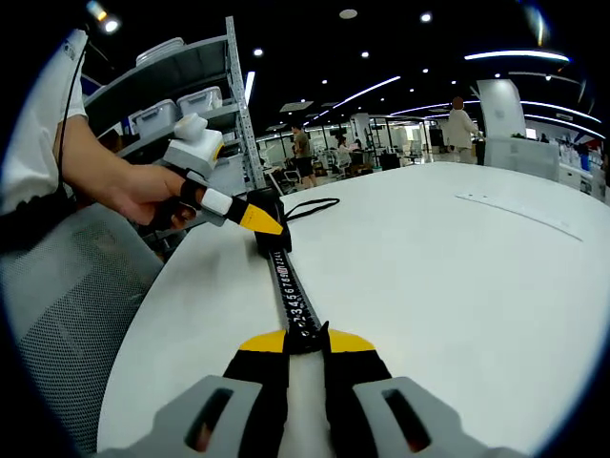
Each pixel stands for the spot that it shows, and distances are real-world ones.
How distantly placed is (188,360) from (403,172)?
78.3 centimetres

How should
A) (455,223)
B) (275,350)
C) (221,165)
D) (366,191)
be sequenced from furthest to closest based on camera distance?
(221,165), (366,191), (455,223), (275,350)

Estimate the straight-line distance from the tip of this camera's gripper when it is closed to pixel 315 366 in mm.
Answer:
27

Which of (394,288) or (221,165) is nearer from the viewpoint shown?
(394,288)

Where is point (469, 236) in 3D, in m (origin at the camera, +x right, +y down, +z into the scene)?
(0.197, -0.001, 0.189)

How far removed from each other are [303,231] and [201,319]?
0.667ft

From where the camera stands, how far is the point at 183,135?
0.628 feet

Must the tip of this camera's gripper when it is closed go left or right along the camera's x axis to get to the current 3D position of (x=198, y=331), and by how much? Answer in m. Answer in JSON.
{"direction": "left", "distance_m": 0.102}

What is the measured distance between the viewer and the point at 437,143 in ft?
15.73

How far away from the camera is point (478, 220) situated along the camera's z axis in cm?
21.3

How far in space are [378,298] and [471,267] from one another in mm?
99

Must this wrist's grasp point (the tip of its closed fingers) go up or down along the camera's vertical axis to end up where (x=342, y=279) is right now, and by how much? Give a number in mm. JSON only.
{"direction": "up", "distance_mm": 22}

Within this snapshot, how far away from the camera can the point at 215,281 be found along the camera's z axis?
0.23 m

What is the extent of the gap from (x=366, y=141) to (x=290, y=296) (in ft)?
19.34

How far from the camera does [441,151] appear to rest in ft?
15.46

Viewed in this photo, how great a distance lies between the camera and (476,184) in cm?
37.3

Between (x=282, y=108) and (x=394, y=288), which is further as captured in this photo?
(x=282, y=108)

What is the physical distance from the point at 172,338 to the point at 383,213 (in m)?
0.34

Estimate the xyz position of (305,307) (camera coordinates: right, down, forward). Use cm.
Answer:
(-0.2, 5.1, 14.0)

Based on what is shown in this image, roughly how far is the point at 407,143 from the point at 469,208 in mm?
6174

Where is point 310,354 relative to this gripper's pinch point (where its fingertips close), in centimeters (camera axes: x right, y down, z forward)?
(-0.3, 1.2, -1.3)

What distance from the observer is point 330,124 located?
5.42 meters

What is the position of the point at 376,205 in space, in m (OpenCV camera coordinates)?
(0.130, -0.059, 0.364)

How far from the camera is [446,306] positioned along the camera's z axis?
0.12 meters

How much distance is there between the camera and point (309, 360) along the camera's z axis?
0.11 m

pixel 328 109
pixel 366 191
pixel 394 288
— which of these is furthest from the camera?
pixel 328 109

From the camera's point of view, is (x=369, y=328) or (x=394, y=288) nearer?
(x=369, y=328)
